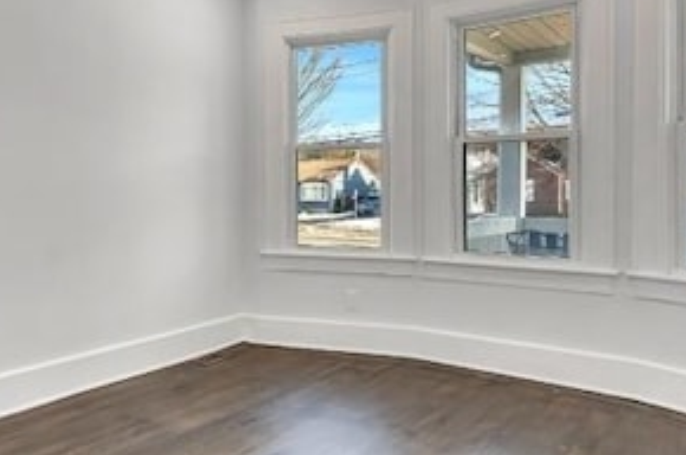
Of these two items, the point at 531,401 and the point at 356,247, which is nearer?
the point at 531,401

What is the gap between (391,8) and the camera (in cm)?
491

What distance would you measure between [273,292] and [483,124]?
6.02 ft

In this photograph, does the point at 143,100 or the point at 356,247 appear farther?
the point at 356,247

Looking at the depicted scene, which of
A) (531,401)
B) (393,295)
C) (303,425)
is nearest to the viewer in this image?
(303,425)

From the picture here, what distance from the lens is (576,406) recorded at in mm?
4111

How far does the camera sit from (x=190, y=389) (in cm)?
401

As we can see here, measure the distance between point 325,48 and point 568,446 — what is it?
300cm

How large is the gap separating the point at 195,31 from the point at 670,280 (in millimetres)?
3112

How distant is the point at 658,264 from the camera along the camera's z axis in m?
4.20

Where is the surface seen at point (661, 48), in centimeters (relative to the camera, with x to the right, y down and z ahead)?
(159, -94, 411)

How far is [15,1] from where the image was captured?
3.36m

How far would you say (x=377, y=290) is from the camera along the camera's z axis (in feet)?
16.6

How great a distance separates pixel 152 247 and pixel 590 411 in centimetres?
255

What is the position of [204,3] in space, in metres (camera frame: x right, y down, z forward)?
(-0.96, -1.55, 4.79)

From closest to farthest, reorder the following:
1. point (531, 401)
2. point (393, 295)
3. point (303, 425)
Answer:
point (303, 425) → point (531, 401) → point (393, 295)

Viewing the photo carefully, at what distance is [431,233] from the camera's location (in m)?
4.89

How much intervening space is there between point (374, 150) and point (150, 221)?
1659 millimetres

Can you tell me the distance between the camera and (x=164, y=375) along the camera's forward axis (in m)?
4.27

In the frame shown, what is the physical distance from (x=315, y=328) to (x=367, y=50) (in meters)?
1.97

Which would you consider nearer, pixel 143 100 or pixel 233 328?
pixel 143 100

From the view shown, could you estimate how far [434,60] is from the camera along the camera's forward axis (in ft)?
15.8

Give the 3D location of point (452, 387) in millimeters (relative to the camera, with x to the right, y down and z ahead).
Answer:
(575, 893, 4328)
